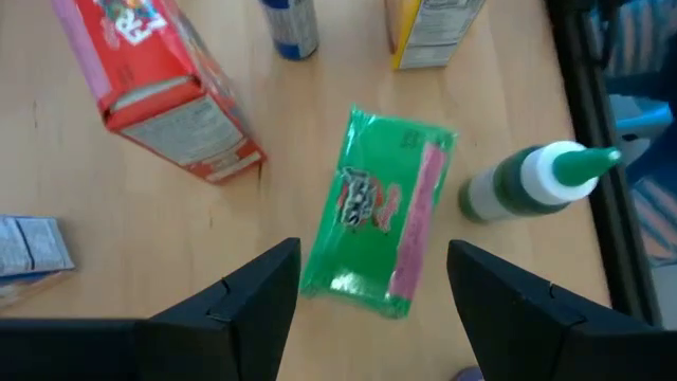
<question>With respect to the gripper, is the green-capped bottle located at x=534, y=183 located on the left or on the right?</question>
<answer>Right</answer>
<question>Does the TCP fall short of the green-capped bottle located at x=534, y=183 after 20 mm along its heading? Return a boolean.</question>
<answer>True</answer>
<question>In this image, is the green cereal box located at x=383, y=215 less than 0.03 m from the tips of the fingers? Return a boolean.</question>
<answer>True</answer>
